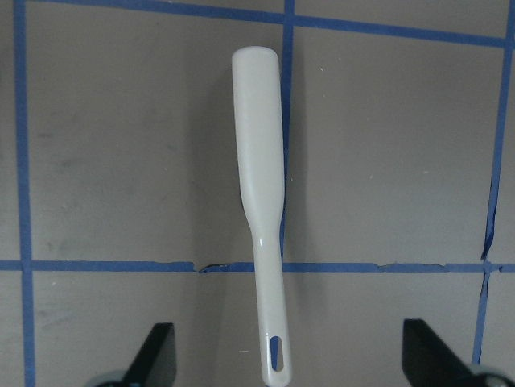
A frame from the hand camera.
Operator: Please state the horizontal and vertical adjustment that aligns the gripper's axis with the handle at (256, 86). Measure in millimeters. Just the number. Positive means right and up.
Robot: (-15, 133)
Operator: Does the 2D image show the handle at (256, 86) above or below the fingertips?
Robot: above
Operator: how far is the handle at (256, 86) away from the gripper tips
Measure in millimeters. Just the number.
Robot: 210
